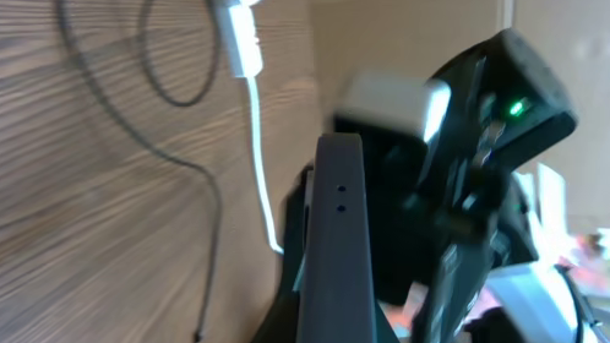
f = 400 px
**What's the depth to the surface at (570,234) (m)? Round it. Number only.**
0.97

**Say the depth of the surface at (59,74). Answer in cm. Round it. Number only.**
33

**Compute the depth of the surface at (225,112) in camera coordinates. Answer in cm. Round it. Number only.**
58

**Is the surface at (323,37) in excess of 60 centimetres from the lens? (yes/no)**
Yes

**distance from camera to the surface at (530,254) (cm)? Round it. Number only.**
27

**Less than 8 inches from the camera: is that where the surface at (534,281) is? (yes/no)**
No

